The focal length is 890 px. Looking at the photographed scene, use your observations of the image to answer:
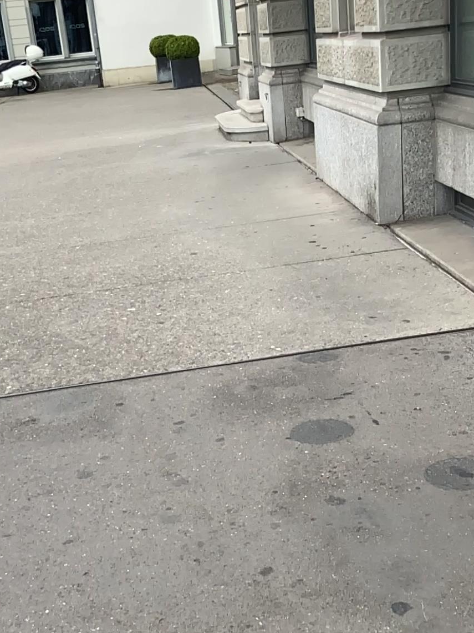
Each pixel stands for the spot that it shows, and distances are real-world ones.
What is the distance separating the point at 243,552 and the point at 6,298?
2.85 metres

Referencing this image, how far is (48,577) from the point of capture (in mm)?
1968

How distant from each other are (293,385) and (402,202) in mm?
2295

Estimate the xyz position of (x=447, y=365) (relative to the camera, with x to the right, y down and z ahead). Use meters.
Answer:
(0.72, 0.17, 3.05)

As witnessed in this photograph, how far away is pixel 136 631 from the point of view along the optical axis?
68.4 inches

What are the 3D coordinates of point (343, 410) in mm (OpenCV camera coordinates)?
(331, 292, 2744)

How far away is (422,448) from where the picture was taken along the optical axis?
7.96 ft

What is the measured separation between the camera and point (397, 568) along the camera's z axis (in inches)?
73.1

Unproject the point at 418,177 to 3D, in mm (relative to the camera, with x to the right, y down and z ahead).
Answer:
(1016, -777, 4980)

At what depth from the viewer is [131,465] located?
8.30 ft

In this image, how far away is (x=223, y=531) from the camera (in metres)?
2.09

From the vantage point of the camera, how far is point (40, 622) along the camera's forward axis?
1.80 meters

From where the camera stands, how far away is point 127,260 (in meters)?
4.96

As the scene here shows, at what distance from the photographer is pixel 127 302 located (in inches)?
165
